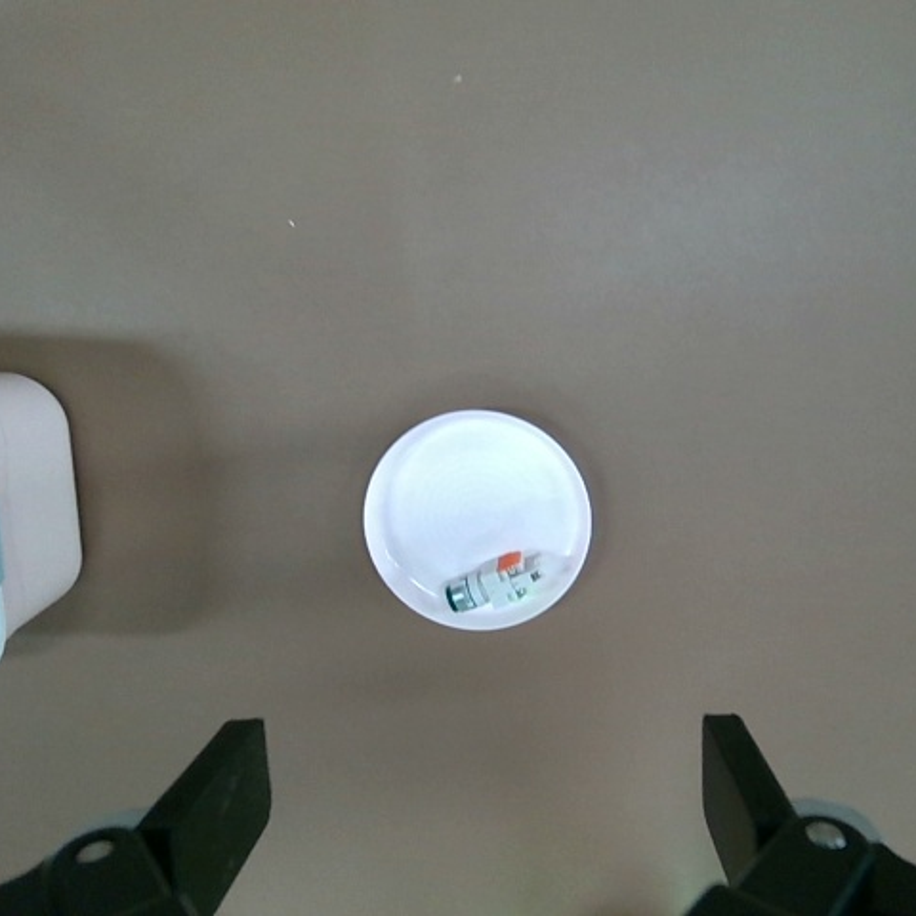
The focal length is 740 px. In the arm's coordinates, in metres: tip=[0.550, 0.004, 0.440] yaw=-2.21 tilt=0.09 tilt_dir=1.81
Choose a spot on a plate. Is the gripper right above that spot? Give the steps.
Plate: pixel (474, 487)
Where the gripper would land: (546, 436)
Offset right in the picture ~ -0.060 m
Offset up in the picture ~ -0.043 m
Picture right, in the arm's axes = (cos(yaw), sin(yaw)) = (cos(-2.21), sin(-2.21)) = (-0.597, -0.803)
Picture up, in the arm's axes = (-sin(yaw), cos(yaw)) = (0.803, -0.597)
Move = offset right * picture right + offset up * picture up = -0.060 * (-0.597, -0.803) + (-0.043) * (0.803, -0.597) = (0.001, 0.074) m
Goal = tip + move = (0.550, 0.004) + (0.001, 0.074) = (0.551, 0.078) m
Length of the move = sqrt(0.001**2 + 0.074**2) = 0.074 m
Lined up (within 0.02 m)? 0.074 >= 0.02, so no
